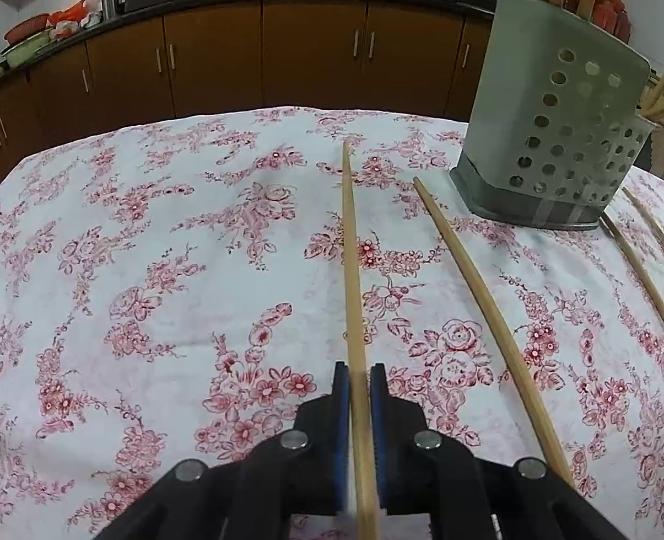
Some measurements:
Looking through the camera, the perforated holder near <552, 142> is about 0.16 metres away.
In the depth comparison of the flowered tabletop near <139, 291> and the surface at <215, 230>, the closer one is the flowered tabletop near <139, 291>.
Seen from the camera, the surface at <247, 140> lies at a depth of 0.26 metres.
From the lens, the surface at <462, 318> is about 0.15 metres away.
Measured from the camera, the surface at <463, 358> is 0.14 metres away.
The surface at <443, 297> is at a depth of 0.16 metres.
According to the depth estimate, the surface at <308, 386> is 0.13 metres from the camera.
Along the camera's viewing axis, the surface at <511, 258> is 0.18 metres out.
